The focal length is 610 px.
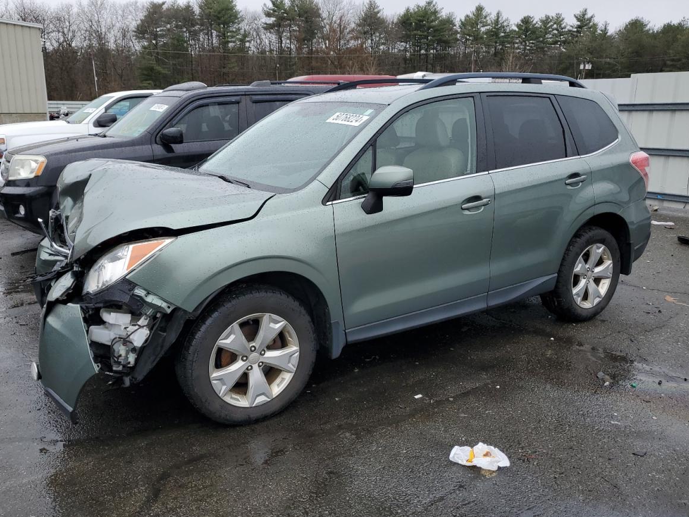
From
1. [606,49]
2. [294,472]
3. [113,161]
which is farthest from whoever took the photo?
[606,49]

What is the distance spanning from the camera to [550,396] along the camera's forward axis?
3955 millimetres

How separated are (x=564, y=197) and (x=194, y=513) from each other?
11.2ft

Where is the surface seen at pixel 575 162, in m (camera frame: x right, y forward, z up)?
(1.80, 4.77, 0.75)

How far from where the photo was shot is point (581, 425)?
11.8ft

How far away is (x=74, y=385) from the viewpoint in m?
3.02

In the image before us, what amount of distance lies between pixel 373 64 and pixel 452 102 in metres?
54.8

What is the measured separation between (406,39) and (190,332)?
66.4 metres

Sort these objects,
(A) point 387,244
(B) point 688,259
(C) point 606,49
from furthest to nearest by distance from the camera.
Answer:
(C) point 606,49
(B) point 688,259
(A) point 387,244

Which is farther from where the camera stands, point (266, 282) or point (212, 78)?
point (212, 78)

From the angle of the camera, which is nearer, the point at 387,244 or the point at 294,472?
the point at 294,472

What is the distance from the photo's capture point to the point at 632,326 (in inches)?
206

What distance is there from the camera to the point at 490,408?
3.77 meters

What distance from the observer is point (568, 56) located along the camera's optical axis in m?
60.2

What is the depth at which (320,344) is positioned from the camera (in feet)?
12.3

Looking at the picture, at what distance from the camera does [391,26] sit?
215 feet

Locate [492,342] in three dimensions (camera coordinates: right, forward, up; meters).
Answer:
(1.17, 4.86, -0.66)

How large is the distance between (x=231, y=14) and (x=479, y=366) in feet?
220

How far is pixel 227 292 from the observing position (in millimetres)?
3281

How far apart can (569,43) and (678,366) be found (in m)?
69.7

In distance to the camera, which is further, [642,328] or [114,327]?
[642,328]

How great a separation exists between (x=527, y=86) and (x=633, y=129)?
22.9 ft

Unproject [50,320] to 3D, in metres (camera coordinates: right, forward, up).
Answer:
(-1.56, 3.21, -0.33)
